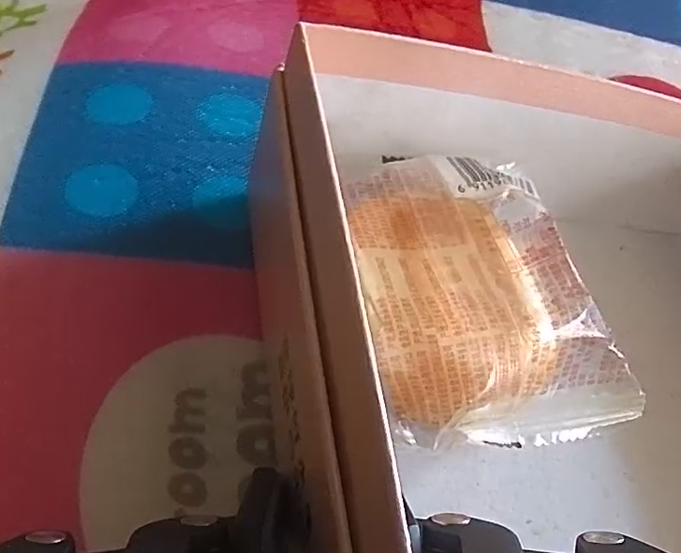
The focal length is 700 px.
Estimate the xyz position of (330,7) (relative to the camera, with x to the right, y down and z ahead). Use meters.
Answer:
(-0.005, -0.129, 0.317)

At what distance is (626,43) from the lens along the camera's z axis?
14.10 inches

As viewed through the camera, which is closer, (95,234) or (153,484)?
(153,484)

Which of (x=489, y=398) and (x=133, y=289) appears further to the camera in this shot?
(x=133, y=289)

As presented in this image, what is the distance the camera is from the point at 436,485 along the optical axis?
16.3 cm

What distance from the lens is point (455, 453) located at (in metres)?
0.171

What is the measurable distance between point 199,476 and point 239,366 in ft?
0.107

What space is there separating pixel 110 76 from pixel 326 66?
10.4 cm

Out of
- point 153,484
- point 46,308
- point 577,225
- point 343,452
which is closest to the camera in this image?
point 343,452

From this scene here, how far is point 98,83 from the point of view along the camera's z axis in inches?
9.44

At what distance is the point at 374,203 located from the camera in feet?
0.614

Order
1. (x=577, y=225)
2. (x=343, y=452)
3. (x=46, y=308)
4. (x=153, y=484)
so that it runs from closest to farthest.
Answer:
(x=343, y=452) < (x=153, y=484) < (x=46, y=308) < (x=577, y=225)

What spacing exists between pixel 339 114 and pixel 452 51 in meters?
0.037

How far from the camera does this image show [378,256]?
0.177 metres

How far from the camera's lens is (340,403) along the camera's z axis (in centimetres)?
11.6

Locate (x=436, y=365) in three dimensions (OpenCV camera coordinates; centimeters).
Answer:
(2.3, 2.1, 16.3)

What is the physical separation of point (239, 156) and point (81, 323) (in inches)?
3.23

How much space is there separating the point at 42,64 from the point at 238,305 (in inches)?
5.39

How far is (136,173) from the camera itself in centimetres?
21.4

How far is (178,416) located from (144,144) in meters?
0.099

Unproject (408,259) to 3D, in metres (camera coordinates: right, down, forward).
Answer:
(0.017, -0.004, 0.177)

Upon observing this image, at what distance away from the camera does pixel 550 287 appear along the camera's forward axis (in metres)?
0.181

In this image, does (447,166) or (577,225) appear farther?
(577,225)
